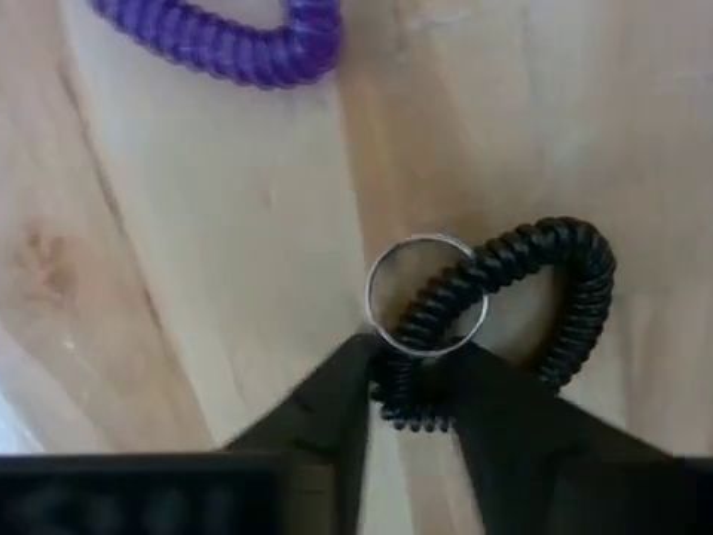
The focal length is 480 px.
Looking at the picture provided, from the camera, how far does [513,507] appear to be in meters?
0.068

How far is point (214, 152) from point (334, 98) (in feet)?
0.066

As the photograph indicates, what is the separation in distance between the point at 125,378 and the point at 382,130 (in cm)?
6.3

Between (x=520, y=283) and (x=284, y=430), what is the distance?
4.9 cm

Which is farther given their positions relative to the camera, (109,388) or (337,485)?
(109,388)

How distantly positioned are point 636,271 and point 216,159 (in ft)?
0.259

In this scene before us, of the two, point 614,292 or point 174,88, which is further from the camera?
point 614,292

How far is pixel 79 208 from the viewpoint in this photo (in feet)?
0.252

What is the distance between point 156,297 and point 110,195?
0.018 m

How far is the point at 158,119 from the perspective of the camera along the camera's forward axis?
7.2cm

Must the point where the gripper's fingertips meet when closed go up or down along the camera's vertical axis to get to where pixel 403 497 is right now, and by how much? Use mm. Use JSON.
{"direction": "down", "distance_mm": 33}

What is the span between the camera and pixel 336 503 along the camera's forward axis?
0.061 metres

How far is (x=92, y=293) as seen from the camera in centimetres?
8.1

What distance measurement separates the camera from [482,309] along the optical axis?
0.289 feet

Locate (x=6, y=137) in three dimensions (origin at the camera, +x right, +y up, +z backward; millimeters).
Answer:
(-51, 19, -71)

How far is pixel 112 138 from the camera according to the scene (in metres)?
0.073

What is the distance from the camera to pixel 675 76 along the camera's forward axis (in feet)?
0.248

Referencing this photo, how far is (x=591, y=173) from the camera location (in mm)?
81

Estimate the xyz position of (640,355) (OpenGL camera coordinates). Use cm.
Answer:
(6.0, -1.9, -9.9)

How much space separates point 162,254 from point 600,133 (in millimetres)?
76

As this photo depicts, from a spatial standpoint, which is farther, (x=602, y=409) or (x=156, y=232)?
(x=602, y=409)

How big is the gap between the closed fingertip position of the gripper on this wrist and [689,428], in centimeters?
6.8

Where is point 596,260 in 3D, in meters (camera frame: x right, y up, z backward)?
(0.042, 0.001, -0.084)

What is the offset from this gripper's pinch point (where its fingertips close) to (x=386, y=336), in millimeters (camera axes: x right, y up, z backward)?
(-7, 8, 23)

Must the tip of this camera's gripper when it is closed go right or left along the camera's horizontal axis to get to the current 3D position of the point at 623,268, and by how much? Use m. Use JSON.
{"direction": "right", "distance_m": 0.038}
